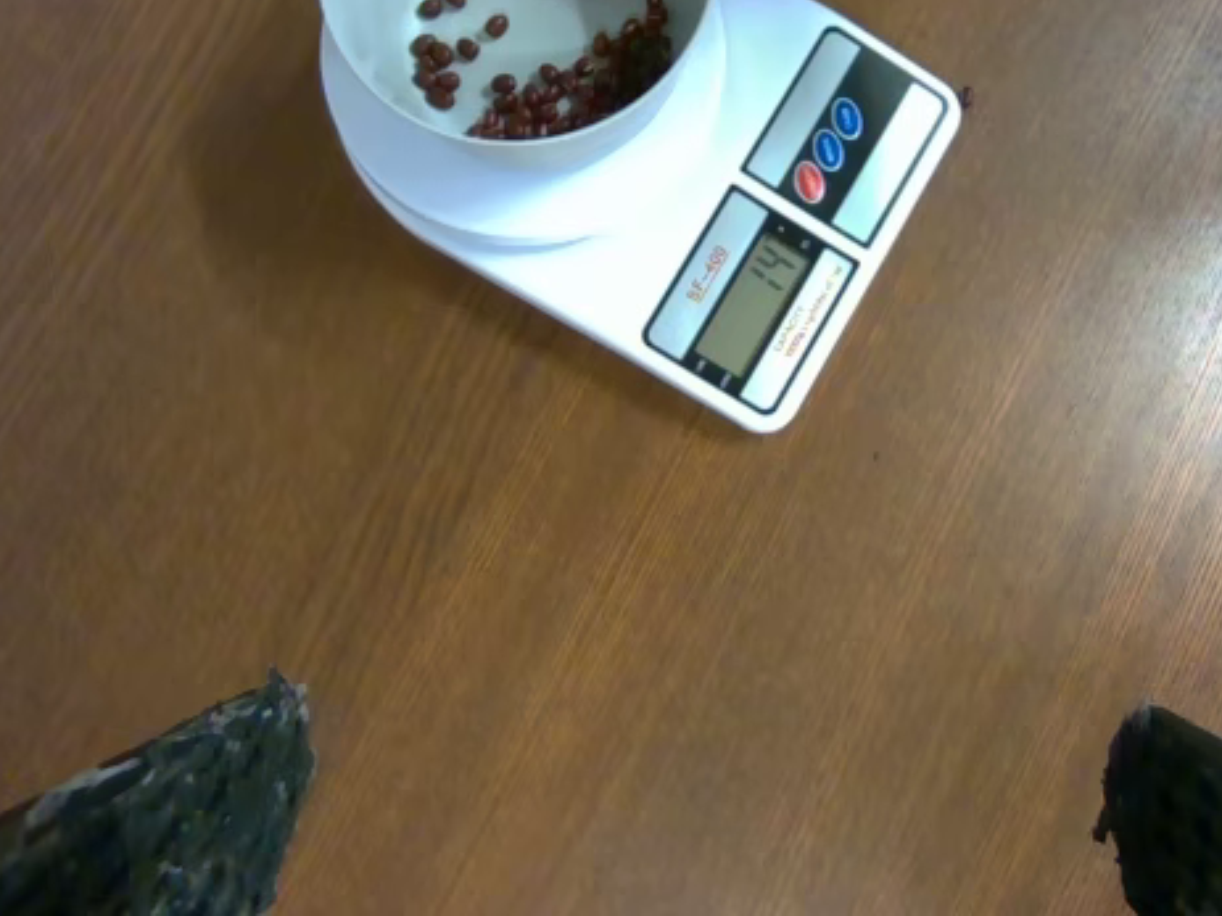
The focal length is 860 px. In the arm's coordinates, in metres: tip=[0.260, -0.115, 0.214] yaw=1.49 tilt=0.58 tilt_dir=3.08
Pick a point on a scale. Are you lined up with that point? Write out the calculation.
Scale: pixel (700, 244)
Where the gripper would land: (728, 611)
Error right in the picture ~ -0.011 m
Error up in the picture ~ 0.133 m
Picture right, in the arm's axes = (cos(yaw), sin(yaw)) = (cos(1.49), sin(1.49)) = (0.081, 0.997)
Picture up, in the arm's axes = (-sin(yaw), cos(yaw)) = (-0.997, 0.081)
Move = error right * picture right + error up * picture up = -0.011 * (0.081, 0.997) + 0.133 * (-0.997, 0.081) = (-0.133, 0.000) m
Target = tip + move = (0.260, -0.115) + (-0.133, 0.000) = (0.127, -0.115) m
Length of the move = sqrt((-0.133)**2 + 0.000**2) = 0.133 m
Lined up (within 0.02 m)? 0.133 >= 0.02, so no
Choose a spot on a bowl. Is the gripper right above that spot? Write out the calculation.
Bowl: pixel (360, 30)
Where the gripper would land: (728, 611)
Error right in the picture ~ -0.115 m
Error up in the picture ~ 0.182 m
Picture right, in the arm's axes = (cos(yaw), sin(yaw)) = (cos(1.49), sin(1.49)) = (0.081, 0.997)
Picture up, in the arm's axes = (-sin(yaw), cos(yaw)) = (-0.997, 0.081)
Move = error right * picture right + error up * picture up = -0.115 * (0.081, 0.997) + 0.182 * (-0.997, 0.081) = (-0.191, -0.100) m
Target = tip + move = (0.260, -0.115) + (-0.191, -0.100) = (0.069, -0.215) m
Length of the move = sqrt((-0.191)**2 + (-0.100)**2) = 0.216 m
Lined up (within 0.02 m)? 0.216 >= 0.02, so no
